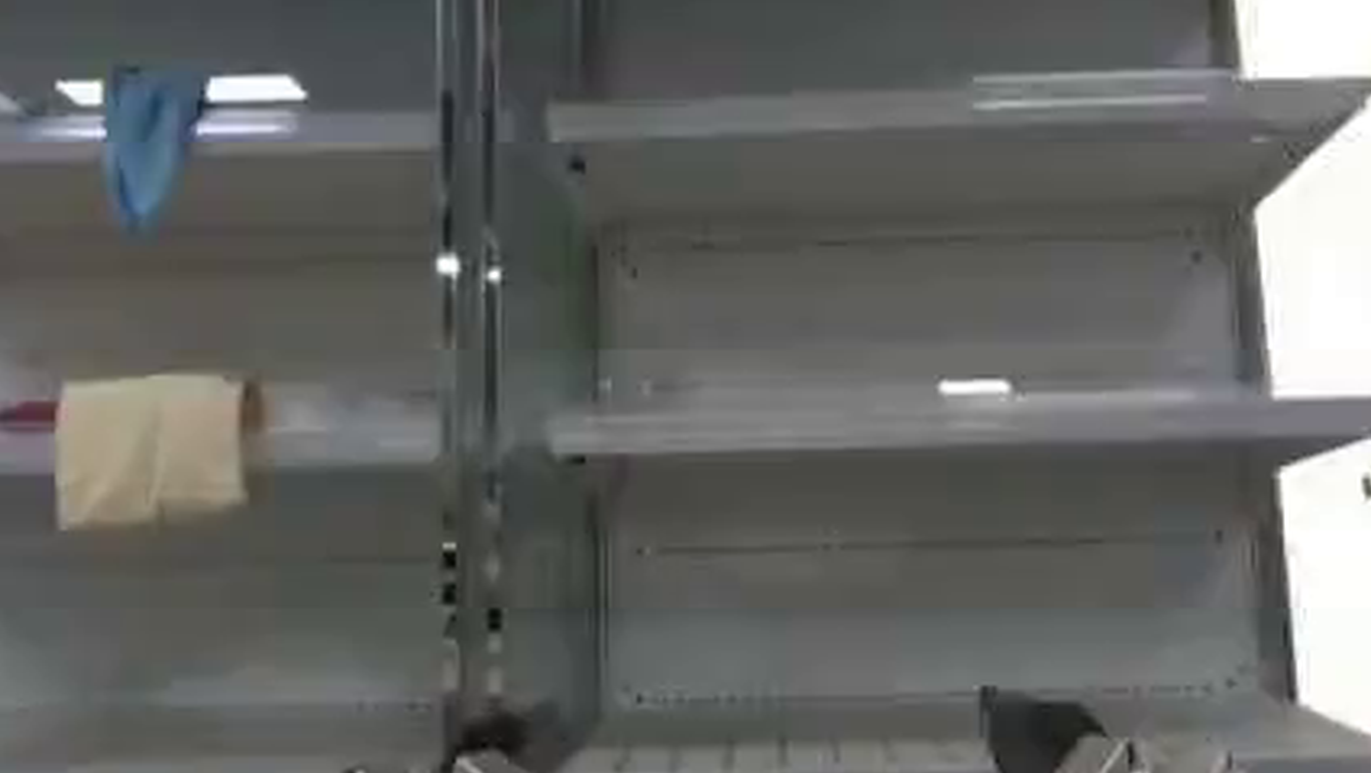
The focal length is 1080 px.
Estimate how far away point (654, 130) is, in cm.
114.1
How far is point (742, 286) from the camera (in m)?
1.50
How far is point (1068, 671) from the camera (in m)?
1.45
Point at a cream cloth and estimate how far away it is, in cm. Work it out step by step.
Position in the image: (147, 431)
Opposite edges: (57, 456), (241, 444)
Size in pixels = sqrt((241 - 57)^2 + (456 - 444)^2) = 184 px
True size ≈ 19.2 cm
Distance from the camera = focal length * true size / size in pixels = 1080 * 19.2 / 184 = 112.7 cm
